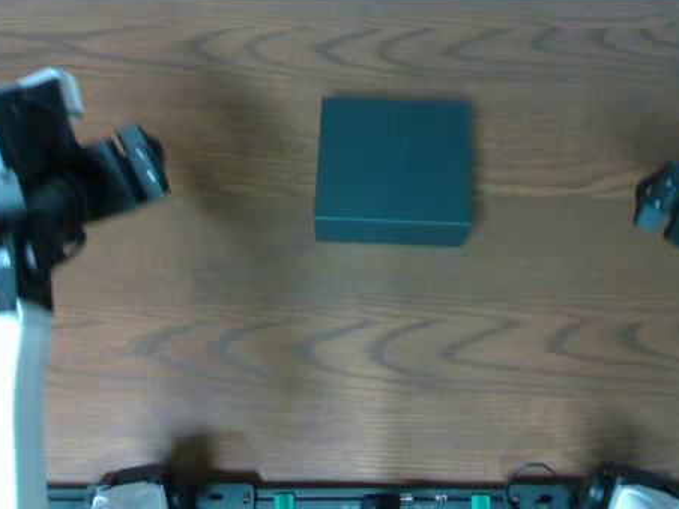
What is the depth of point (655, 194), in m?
0.62
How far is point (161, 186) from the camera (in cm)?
60.9
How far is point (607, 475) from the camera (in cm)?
70.8
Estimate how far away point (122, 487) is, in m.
0.67
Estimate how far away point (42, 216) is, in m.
0.46
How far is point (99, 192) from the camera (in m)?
0.59
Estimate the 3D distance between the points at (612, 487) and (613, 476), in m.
0.01
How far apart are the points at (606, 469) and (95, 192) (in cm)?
57.3
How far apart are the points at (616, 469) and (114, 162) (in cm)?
56.9
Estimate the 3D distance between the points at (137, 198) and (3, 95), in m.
0.15
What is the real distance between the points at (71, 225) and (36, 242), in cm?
10.7
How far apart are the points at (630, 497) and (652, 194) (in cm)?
28.6
